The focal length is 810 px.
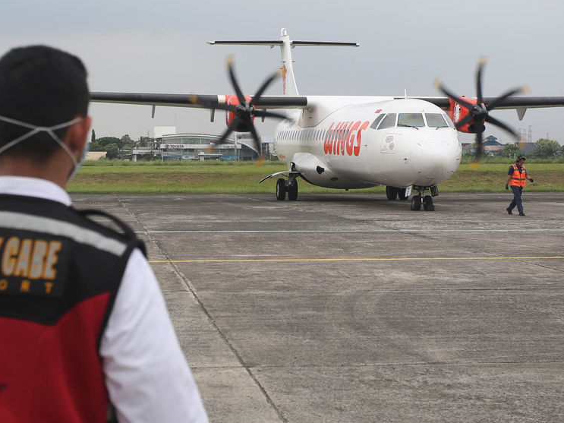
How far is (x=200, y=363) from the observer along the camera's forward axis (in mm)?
6342

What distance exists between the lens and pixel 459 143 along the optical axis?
822 inches

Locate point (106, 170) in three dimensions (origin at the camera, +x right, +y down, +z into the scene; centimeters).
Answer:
(-990, -231, 4582)

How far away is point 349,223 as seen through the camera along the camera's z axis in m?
18.6

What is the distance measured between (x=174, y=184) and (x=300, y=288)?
30.2 meters

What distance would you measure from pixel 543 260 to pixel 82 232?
11.3 m

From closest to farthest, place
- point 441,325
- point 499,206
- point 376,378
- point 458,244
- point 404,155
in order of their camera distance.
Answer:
point 376,378, point 441,325, point 458,244, point 404,155, point 499,206

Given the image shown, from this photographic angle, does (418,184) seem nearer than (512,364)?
No

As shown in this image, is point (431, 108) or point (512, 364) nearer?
point (512, 364)

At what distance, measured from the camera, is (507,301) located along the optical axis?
8875mm

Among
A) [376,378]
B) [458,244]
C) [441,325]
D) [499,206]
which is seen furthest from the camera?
[499,206]

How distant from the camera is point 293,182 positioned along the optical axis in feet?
92.7

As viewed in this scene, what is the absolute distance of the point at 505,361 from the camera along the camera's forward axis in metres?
6.45

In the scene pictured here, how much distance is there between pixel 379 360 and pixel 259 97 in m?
20.6

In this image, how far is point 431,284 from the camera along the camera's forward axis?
1001 cm

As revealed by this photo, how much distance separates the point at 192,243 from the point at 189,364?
329 inches

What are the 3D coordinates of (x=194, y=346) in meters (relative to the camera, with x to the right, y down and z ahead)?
(-0.74, 1.15, 6.87)

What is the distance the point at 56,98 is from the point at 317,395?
13.1 feet

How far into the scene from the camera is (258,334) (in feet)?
24.1

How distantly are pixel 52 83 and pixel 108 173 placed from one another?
134ft

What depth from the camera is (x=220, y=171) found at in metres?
48.0

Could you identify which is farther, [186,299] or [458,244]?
[458,244]

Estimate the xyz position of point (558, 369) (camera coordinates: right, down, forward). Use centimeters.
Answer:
(214, 122, 621)
